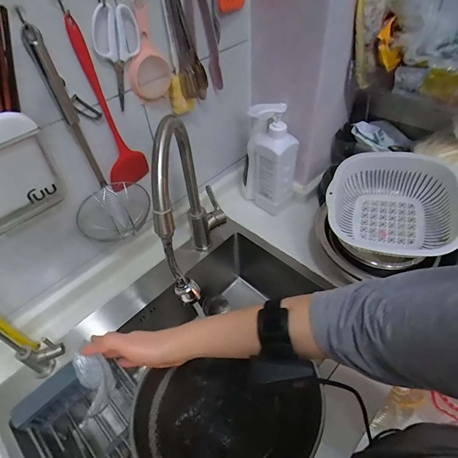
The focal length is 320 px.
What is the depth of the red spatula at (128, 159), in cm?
55.1
